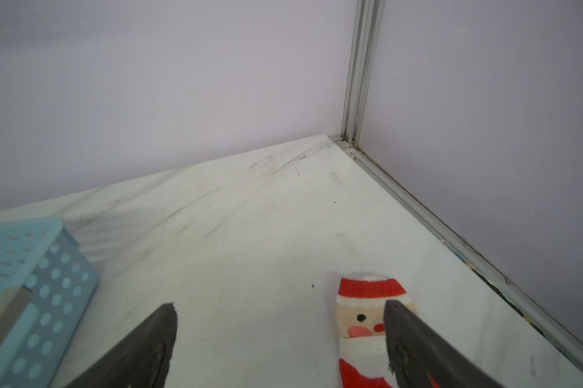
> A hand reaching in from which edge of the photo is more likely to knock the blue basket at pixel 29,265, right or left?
left
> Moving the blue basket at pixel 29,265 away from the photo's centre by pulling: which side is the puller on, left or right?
left
